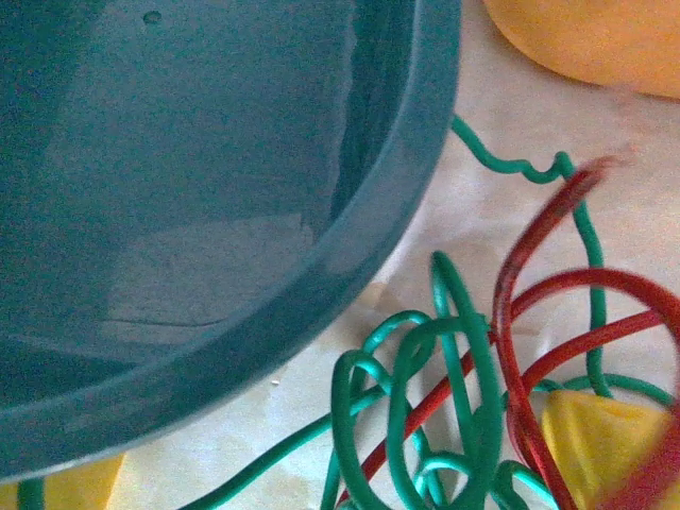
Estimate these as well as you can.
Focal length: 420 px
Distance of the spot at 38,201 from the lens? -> 4.2 in
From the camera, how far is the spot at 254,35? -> 5.0 in
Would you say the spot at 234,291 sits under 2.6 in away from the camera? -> no
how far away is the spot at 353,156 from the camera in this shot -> 4.3 in
